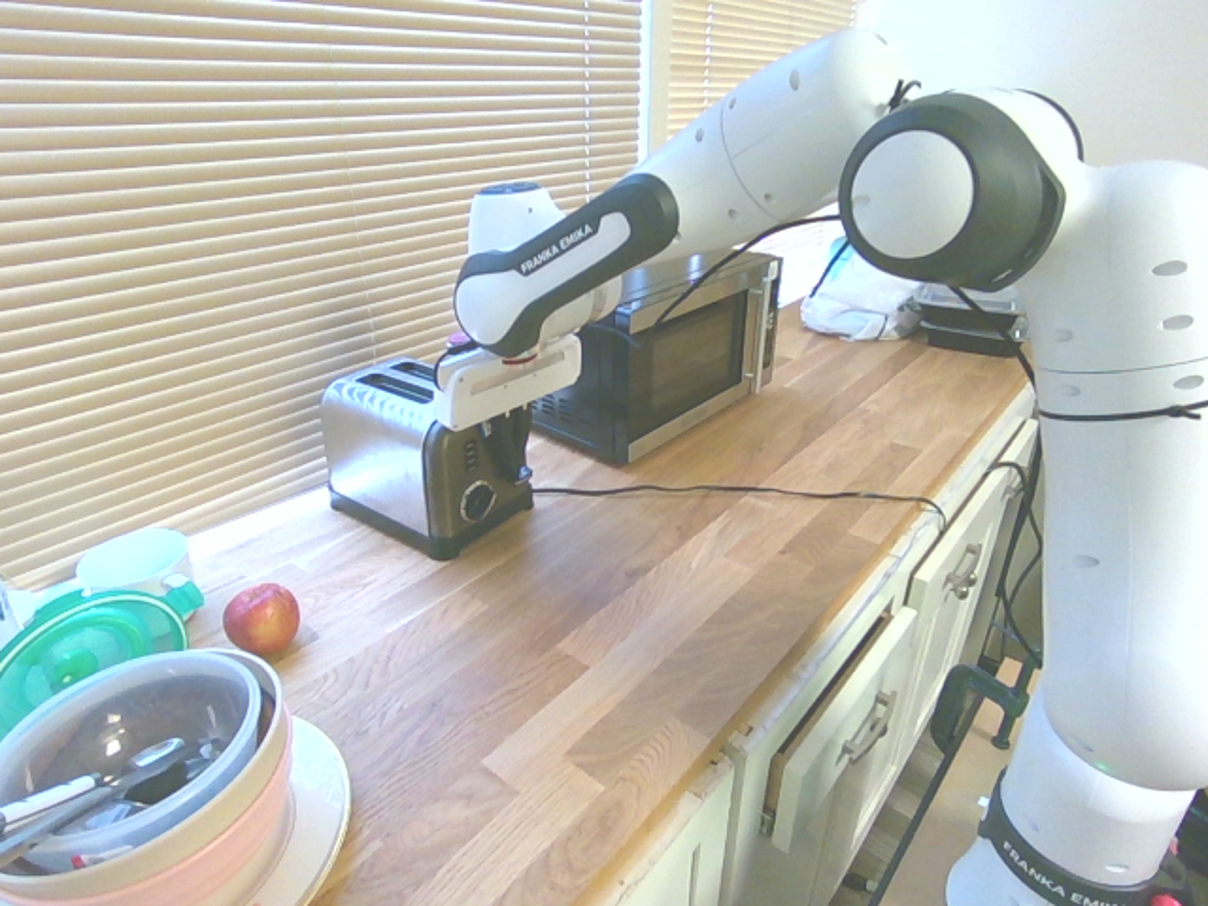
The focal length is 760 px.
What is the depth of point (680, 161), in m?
0.573
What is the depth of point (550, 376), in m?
0.926
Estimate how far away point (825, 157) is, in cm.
51.9
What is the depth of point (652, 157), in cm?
58.9
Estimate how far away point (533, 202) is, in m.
0.762
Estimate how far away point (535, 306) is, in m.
0.662
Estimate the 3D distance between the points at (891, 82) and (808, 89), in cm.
5.3
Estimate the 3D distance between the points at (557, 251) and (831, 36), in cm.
25.0
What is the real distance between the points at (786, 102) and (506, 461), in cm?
56.4
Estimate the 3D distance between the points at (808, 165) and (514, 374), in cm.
44.8
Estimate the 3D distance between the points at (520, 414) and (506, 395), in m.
0.046
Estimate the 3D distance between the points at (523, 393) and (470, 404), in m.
0.077
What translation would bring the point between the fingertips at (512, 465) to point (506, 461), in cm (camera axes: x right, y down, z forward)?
-0.5, -0.5, -1.4
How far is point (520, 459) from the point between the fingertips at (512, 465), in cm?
1.7
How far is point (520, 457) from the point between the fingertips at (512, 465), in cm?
1.9
